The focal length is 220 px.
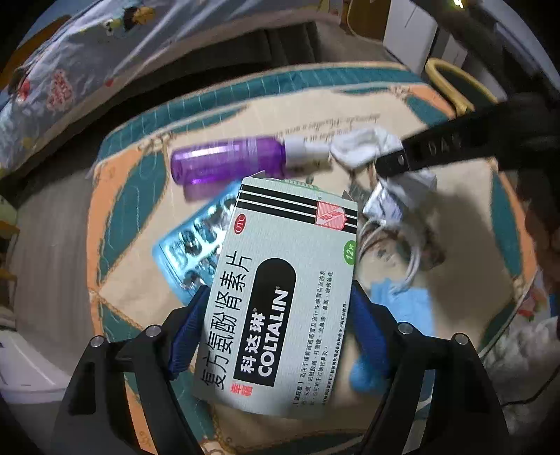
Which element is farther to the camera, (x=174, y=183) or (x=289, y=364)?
(x=174, y=183)

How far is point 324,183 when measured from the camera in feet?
0.559

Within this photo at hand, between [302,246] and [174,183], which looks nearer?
[302,246]

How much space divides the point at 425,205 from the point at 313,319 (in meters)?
0.144

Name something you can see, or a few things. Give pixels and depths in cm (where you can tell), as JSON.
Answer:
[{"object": "blue blister pack", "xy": [196, 245], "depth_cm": 14.0}, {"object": "white cabinet", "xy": [420, 35]}, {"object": "small foil packet", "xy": [382, 203], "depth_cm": 14.9}, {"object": "pale green Coltalin medicine box", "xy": [280, 298], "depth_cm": 10.0}, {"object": "blue face mask", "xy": [403, 308], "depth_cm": 11.0}]

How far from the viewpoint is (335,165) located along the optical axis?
176 millimetres

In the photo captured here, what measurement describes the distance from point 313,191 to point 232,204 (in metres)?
0.063

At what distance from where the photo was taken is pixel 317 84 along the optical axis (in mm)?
223

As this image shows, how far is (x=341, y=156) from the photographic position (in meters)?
0.170

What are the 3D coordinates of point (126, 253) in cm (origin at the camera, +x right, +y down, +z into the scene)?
(-13.2, 1.9, 15.0)

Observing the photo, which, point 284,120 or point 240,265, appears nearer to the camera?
point 240,265

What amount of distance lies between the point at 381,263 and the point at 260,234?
0.092m

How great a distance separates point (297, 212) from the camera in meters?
0.117

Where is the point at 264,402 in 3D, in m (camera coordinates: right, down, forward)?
(-0.008, 0.083, 0.080)

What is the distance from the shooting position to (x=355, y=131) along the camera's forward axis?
177 mm

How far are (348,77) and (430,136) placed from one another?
0.775 feet

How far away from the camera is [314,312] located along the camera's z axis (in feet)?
0.325

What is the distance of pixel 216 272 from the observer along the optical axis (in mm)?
102
